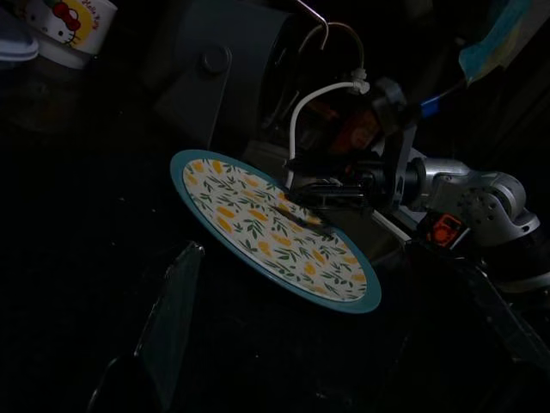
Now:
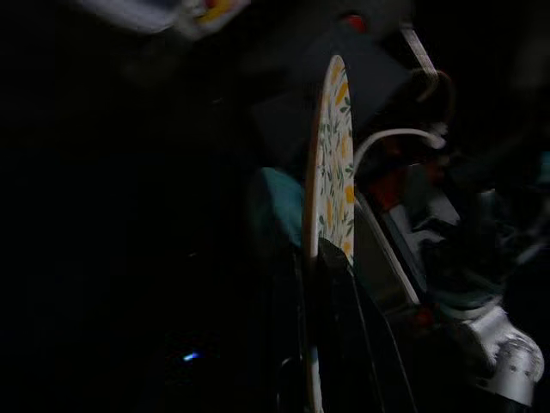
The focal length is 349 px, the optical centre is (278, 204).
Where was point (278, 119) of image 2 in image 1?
[186, 91]
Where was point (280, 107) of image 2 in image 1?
[183, 79]
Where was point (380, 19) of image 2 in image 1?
out of view
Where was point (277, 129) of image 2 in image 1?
[189, 101]
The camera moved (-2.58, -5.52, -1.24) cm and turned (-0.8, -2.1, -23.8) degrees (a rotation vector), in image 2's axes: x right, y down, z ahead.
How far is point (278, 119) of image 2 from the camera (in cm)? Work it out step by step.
In image 1: (186, 91)
Lens distortion: small
With the camera's turn undone = (186, 91) rotated by (0.8, 2.1, 23.8) degrees = (253, 62)
Disparity in y = 62 − 119 = -57 px
Pixels from centre = 62 − 204 = -142 px
Depth = (focal length × move down − pixels from centre × move ahead) / disparity = (349 × (-5.52) − (-142) × (-1.24)) / (-57) = (-1926.48 − 176.08) / (-57) = -2102.56 / (-57) = 36.9 cm
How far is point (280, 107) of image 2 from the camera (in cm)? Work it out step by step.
In image 1: (183, 79)
Lens distortion: small
With the camera's turn undone = (183, 79) rotated by (0.8, 2.1, 23.8) degrees = (255, 49)
Disparity in y = 49 − 107 = -58 px
Pixels from centre = 49 − 204 = -155 px
Depth = (focal length × move down − pixels from centre × move ahead) / disparity = (349 × (-5.52) − (-155) × (-1.24)) / (-58) = (-1926.48 − 192.2) / (-58) = -2118.68 / (-58) = 36.5 cm
